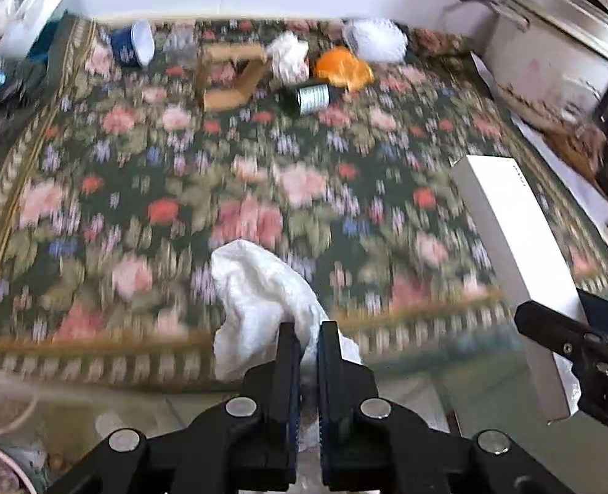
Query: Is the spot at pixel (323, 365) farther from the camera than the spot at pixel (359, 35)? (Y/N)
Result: N
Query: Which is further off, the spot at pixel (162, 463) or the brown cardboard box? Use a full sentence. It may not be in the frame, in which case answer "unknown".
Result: Measured from the camera, the farther of the spot at pixel (162, 463) and the brown cardboard box is the brown cardboard box.
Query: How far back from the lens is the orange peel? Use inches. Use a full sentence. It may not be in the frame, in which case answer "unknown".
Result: The depth at the orange peel is 17.9 in.
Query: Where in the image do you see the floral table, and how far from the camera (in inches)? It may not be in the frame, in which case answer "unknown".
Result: (186, 186), 13.2 in
